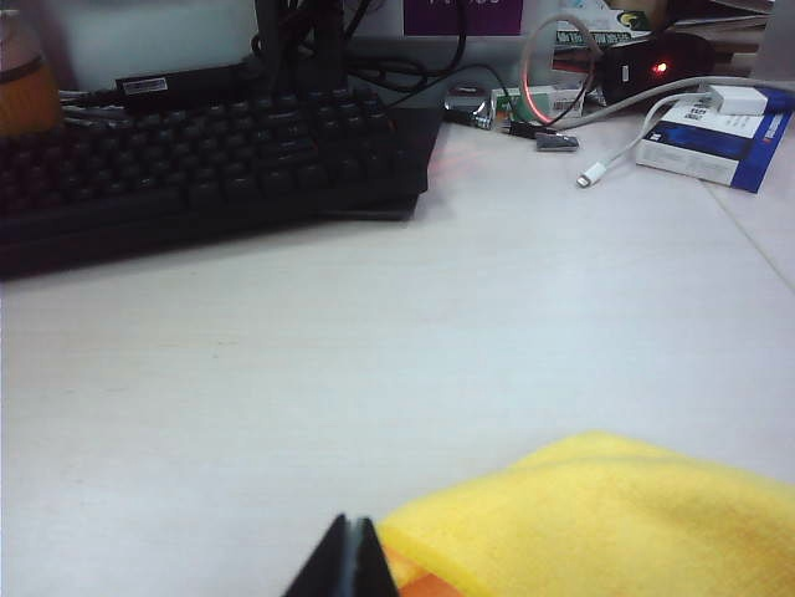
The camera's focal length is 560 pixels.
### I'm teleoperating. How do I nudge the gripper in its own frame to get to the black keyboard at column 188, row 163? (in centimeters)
Left 14.8 centimeters, down 2.9 centimeters and forward 32.6 centimeters

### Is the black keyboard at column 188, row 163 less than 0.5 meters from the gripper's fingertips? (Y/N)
Y

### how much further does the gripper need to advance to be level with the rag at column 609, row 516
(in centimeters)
7.8 centimeters

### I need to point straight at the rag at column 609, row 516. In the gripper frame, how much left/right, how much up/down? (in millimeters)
Right 81 millimeters and down 89 millimeters

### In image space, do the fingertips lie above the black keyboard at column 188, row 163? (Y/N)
N

